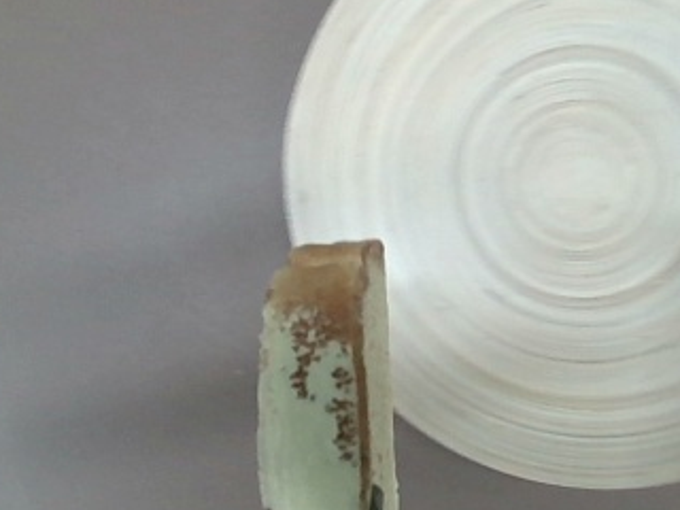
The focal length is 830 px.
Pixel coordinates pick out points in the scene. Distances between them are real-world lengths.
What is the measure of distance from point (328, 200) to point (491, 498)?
189 millimetres

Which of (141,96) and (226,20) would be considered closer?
(226,20)

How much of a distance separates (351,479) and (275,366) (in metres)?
0.023

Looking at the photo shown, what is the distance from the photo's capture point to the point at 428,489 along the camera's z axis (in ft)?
1.560

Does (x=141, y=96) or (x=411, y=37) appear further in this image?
(x=141, y=96)

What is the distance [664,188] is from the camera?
15.35 inches

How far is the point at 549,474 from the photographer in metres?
0.415

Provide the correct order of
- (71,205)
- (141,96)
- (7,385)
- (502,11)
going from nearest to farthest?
(502,11) → (141,96) → (71,205) → (7,385)

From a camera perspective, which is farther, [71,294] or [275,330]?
[71,294]

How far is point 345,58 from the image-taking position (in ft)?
1.411

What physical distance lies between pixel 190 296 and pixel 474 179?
8.31 inches

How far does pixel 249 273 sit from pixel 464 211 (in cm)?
15.2

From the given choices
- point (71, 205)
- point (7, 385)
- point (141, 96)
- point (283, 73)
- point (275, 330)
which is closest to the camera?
point (275, 330)

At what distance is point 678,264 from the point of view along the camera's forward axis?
0.390 meters

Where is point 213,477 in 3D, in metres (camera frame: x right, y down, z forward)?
(-0.082, 0.145, 0.546)

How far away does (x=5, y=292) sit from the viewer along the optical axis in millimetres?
611

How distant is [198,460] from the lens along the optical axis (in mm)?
551

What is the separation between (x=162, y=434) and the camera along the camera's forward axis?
1.841ft

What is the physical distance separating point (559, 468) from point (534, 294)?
8.9 centimetres

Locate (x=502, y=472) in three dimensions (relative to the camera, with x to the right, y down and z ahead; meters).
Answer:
(0.090, 0.121, 0.455)

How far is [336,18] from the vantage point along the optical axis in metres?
0.424

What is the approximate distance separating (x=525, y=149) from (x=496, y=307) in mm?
83

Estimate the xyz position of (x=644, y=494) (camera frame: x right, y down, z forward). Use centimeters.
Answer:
(15.9, 12.5, 42.3)
